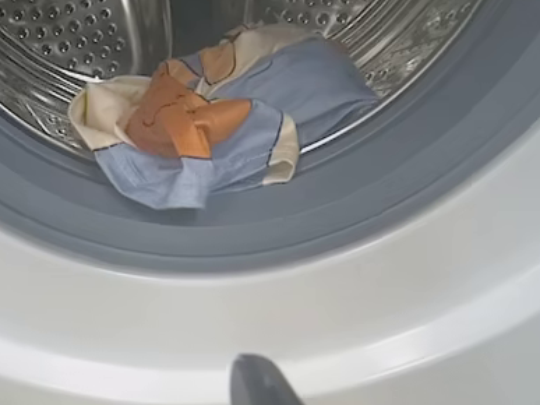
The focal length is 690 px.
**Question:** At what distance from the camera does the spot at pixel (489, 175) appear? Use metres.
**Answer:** Approximately 0.337 m.

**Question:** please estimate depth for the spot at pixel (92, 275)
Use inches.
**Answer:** Approximately 13.2 in.

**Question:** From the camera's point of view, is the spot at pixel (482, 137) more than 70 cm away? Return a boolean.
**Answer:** False

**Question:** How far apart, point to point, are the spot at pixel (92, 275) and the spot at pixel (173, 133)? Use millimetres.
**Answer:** Approximately 82 mm.

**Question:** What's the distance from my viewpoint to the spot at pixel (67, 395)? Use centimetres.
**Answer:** Approximately 35.1 cm.

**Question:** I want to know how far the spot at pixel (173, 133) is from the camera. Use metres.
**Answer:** Approximately 0.343 m.

